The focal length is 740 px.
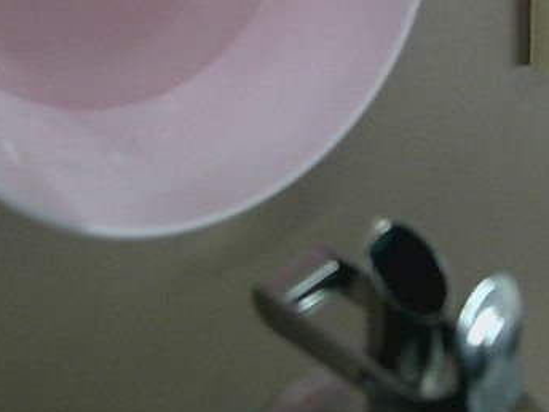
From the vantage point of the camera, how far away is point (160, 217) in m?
0.114

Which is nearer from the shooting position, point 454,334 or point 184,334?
point 454,334

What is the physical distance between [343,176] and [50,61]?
0.183m

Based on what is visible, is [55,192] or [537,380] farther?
[537,380]

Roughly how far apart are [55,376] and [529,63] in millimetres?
250

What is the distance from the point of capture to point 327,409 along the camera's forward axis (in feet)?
0.698

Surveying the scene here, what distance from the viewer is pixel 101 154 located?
12.3 cm

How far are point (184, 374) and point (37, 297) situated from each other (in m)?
0.086

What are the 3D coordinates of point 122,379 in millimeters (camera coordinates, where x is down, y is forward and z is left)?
(68, 304, 60)

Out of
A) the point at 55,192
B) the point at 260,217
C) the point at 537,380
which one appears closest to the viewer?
the point at 55,192

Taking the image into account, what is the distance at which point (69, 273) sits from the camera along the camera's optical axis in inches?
10.37

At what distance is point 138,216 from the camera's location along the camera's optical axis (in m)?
0.113

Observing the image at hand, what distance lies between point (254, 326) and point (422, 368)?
6.35 inches

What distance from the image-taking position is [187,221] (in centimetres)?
11.5

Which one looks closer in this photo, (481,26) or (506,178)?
(481,26)

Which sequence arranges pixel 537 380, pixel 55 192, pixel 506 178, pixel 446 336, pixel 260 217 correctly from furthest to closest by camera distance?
pixel 537 380 > pixel 506 178 > pixel 260 217 > pixel 446 336 > pixel 55 192

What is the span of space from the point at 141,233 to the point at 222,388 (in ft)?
0.805

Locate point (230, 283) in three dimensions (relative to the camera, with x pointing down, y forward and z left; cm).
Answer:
(3.2, 31.2, 1.8)

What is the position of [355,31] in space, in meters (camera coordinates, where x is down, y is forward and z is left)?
(-0.030, 0.124, -0.014)

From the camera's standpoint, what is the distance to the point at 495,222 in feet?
1.322

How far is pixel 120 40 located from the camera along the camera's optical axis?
0.498 feet

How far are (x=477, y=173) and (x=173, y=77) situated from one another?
260 mm

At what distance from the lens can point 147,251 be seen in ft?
0.910
